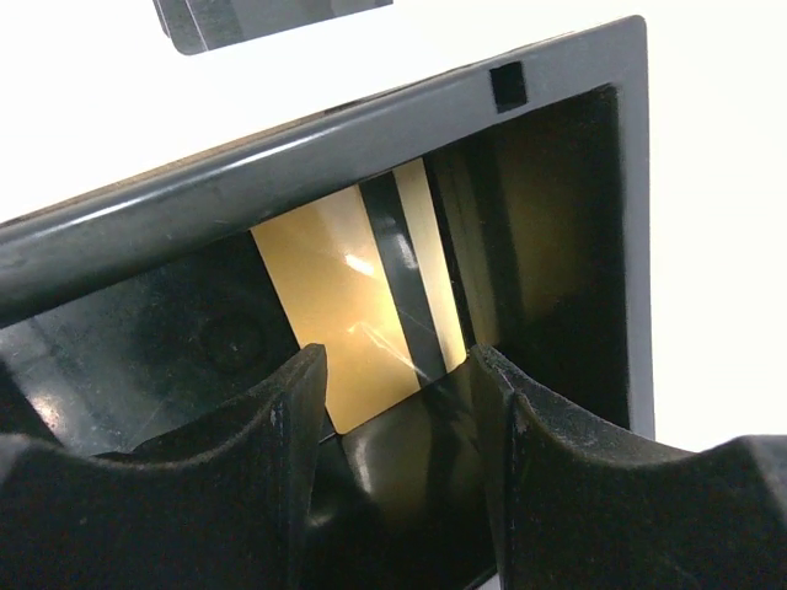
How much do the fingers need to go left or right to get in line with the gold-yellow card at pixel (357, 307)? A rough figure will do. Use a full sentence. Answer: Measured left/right from the fingertips, the gold-yellow card at pixel (357, 307) sits 14 mm left.
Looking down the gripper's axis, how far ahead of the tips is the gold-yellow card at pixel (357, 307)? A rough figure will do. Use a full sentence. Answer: Only counting the approach direction, the gold-yellow card at pixel (357, 307) is forward of the fingertip plane by 19 mm.
